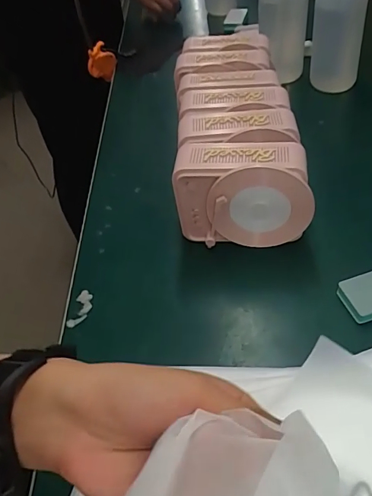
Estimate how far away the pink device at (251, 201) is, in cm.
43.0
